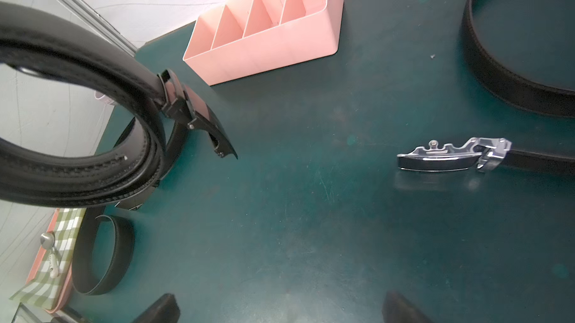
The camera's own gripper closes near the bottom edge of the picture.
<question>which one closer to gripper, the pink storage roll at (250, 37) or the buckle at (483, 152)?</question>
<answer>The answer is the buckle.</answer>
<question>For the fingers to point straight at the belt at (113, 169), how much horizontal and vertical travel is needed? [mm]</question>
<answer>133 mm to the left and 22 mm up to line up with the belt at (113, 169).</answer>
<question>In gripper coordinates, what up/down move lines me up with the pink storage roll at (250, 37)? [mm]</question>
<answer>For the arm to point straight at the pink storage roll at (250, 37), its up/down shift in the gripper frame is 137 mm up.</answer>
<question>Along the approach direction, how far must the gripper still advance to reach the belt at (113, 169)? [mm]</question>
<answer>97 mm more.</answer>
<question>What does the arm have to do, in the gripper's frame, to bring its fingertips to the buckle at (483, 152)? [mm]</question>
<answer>Measured from the fingertips in gripper coordinates, the buckle at (483, 152) lies 193 mm to the right, 26 mm up and 130 mm forward.</answer>
